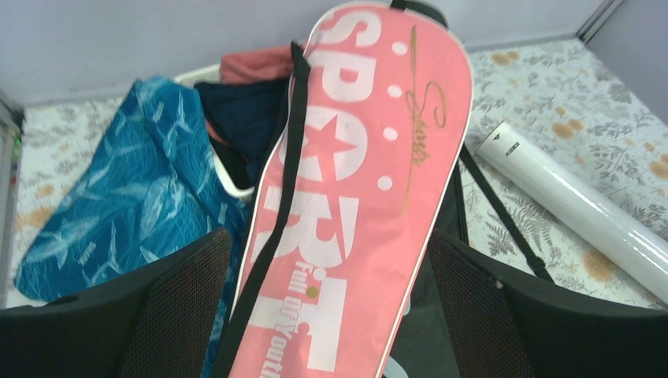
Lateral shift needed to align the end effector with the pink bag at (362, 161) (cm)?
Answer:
3.2 right
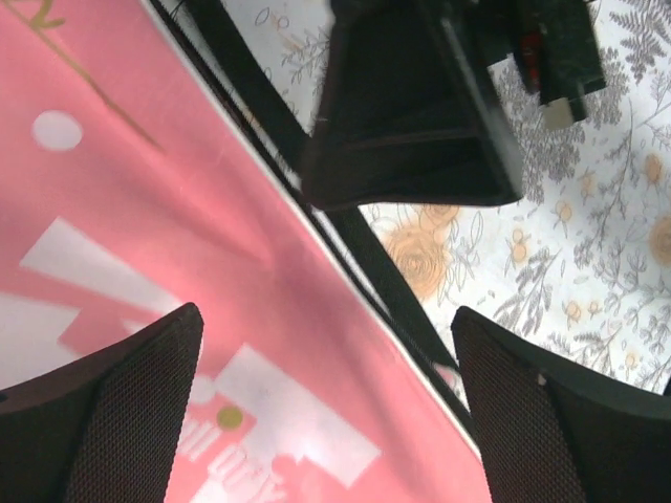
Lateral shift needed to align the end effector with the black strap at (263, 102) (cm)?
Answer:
3.6 left
